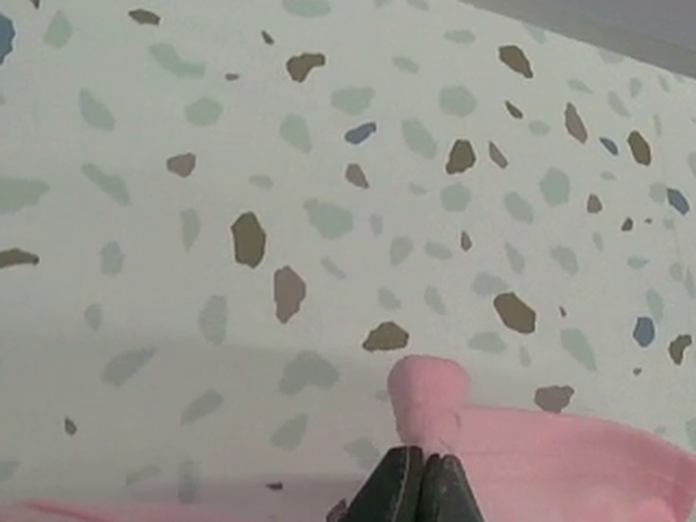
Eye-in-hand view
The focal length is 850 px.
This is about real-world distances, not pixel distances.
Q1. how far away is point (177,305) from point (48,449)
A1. 59mm

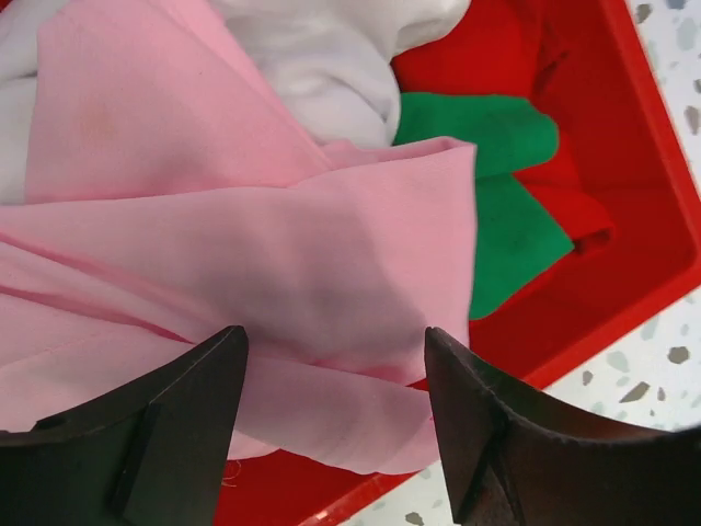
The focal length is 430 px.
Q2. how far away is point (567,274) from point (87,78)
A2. 245mm

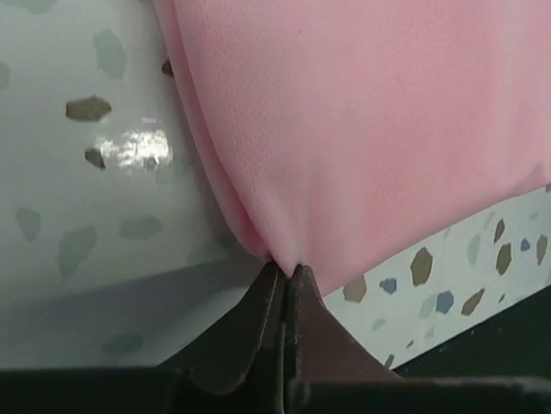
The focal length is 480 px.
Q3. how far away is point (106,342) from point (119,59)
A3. 78mm

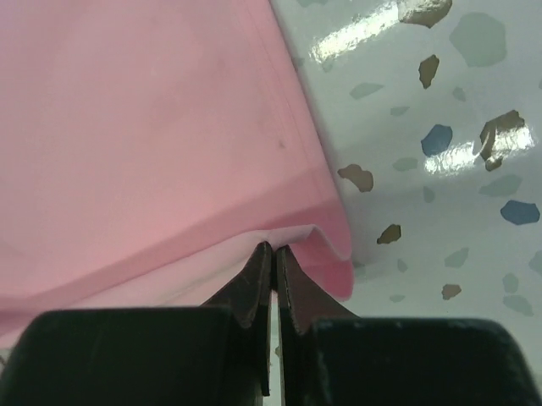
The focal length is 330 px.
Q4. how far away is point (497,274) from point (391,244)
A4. 53mm

